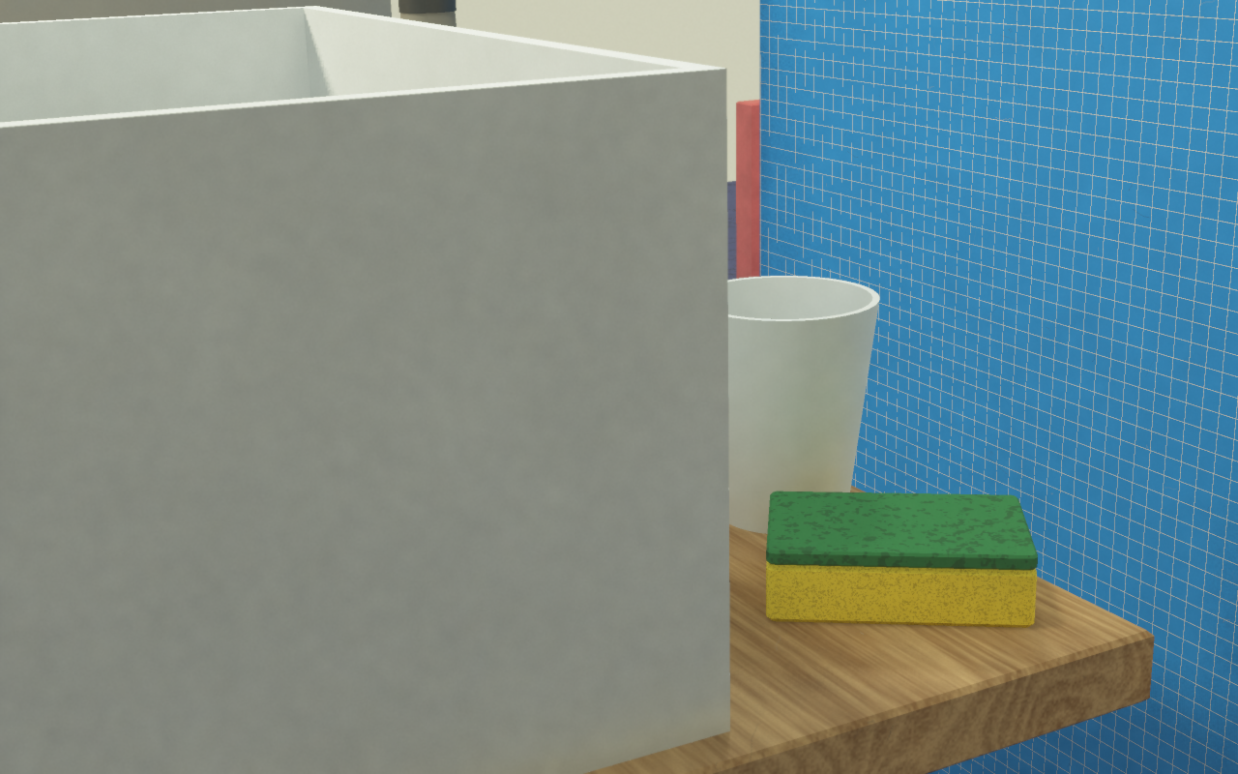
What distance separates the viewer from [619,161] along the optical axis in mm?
476

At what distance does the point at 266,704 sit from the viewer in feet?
1.528

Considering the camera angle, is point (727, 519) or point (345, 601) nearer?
point (345, 601)

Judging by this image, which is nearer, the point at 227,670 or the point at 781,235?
the point at 227,670

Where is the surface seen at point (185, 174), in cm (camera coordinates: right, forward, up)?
(-11.1, 41.8, 5.4)

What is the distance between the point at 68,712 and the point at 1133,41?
82.9 centimetres

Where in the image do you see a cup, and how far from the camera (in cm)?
(794,387), 68.5 cm

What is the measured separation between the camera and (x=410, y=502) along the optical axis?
47.1 cm

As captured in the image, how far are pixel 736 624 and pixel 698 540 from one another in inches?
4.54

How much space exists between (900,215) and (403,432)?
0.877 meters

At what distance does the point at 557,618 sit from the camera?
505 mm

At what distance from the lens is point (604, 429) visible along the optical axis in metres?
0.496

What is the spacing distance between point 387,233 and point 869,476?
974mm

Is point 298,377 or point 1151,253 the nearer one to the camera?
point 298,377

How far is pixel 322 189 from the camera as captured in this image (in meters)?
0.436

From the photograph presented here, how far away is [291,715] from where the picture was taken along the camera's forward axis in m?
0.470

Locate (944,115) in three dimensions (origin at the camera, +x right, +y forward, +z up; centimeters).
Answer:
(24.3, 121.6, 20.2)

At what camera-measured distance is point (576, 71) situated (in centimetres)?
55.2
